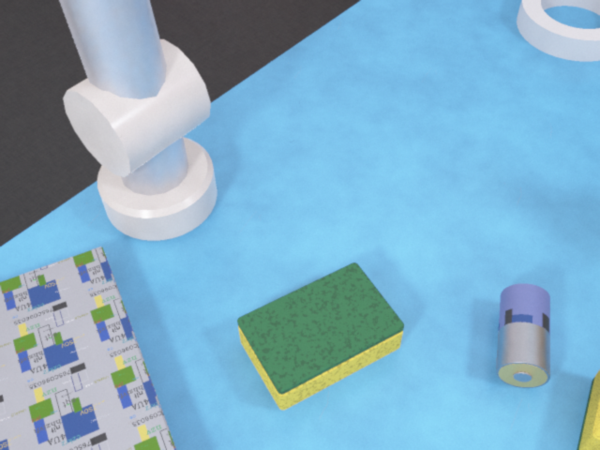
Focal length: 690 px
Which one is more distant from the lens: the sponge at (x=320, y=335) or the spot at pixel (x=91, y=229)?
The spot at pixel (x=91, y=229) is more distant.
How far from the camera would you say the spot at pixel (x=116, y=325) is?
Its depth is about 45.7 cm.
Depth order question: does the spot at pixel (x=299, y=161) come after the spot at pixel (x=592, y=406) going away from the camera?
Yes
What distance separates the battery at (x=524, y=337) from the camera?
About 43.8 cm.
the depth at the spot at pixel (x=98, y=25)?
40.8 cm from the camera.
